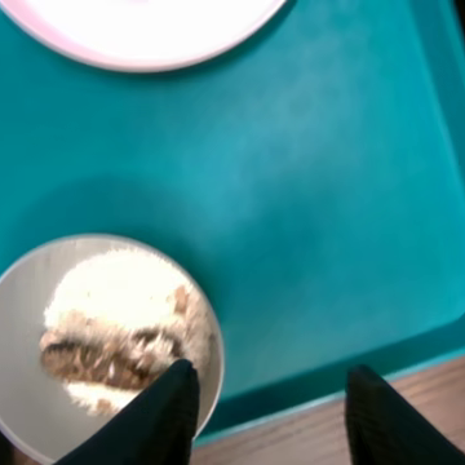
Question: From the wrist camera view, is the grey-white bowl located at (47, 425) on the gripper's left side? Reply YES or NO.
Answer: YES

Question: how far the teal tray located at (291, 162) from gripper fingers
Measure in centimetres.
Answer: Approximately 15.6 centimetres

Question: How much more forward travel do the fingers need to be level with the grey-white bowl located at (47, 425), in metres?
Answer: Approximately 0.080 metres

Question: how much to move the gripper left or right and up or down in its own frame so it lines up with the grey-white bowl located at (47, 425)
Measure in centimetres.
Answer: Left: 11.8 centimetres, then down: 11.3 centimetres

